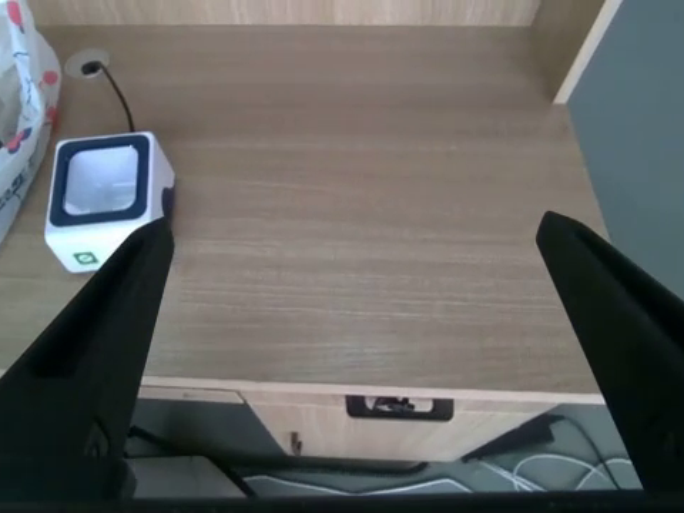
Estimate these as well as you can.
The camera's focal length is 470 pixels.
### At what distance from the camera does the surface at (x=602, y=158) appear?
A) 128.6 in B) 276.0 in C) 59.9 in
C)

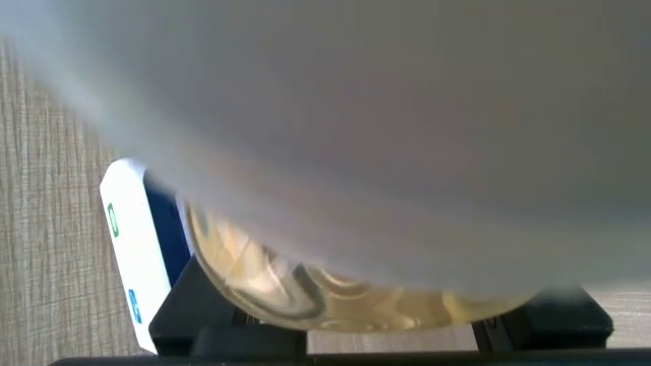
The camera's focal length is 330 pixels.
### At what distance from the camera does the surface at (x=113, y=318) appear?
A) 10.5 in B) 6.7 in
B)

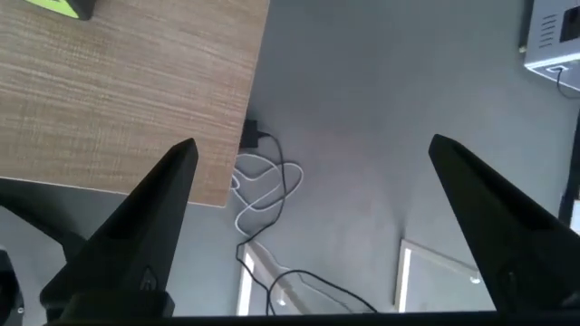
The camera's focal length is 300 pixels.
### At what distance from the camera does the surface at (x=130, y=25) appear?
A) 4.6 in B) 2.3 in C) 9.1 in
C)

